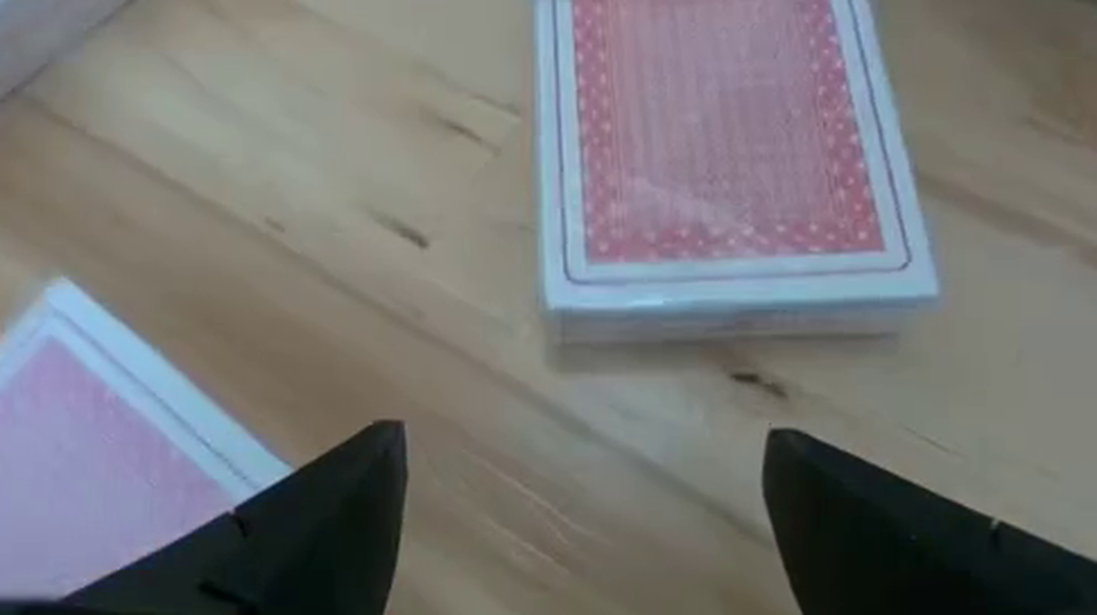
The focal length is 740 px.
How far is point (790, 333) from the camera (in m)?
0.137
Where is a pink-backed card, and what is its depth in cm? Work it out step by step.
Position in the image: (727, 186)
Edge pixels: (539, 130), (897, 118)
Apparent span = √((897 - 539)² + (130 - 118)²) = 358 px
Actual span ≈ 6.6 cm
Distance from the camera = focal length · actual span / apparent span = 740 · 6.6 / 358 = 13.6 cm
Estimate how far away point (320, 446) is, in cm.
14.1
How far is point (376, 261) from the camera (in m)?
0.154
